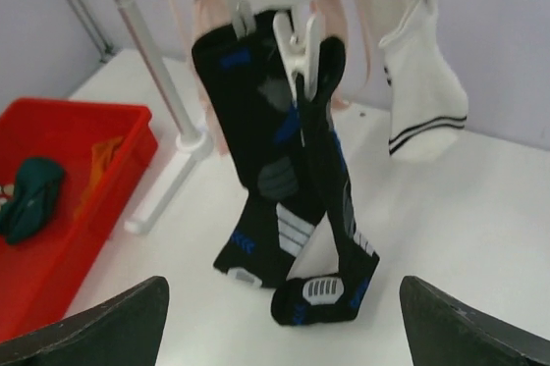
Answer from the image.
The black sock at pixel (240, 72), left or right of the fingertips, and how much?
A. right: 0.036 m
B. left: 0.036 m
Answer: B. left: 0.036 m
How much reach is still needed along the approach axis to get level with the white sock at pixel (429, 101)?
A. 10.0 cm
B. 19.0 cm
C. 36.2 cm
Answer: B. 19.0 cm
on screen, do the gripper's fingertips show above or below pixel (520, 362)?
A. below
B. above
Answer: B. above
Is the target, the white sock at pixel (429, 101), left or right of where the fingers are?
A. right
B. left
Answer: A. right
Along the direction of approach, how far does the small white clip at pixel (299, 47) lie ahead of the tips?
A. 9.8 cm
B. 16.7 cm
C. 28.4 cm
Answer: B. 16.7 cm
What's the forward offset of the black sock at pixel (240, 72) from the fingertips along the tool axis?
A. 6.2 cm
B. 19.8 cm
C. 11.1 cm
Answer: B. 19.8 cm
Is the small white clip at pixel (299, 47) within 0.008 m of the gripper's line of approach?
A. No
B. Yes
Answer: A. No
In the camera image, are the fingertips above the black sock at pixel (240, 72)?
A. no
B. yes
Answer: A. no
